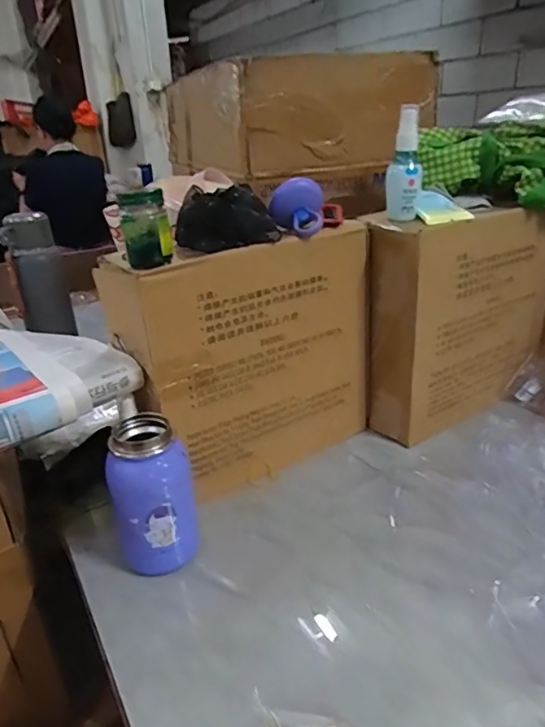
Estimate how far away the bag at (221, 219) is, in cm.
54.2
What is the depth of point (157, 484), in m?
0.46
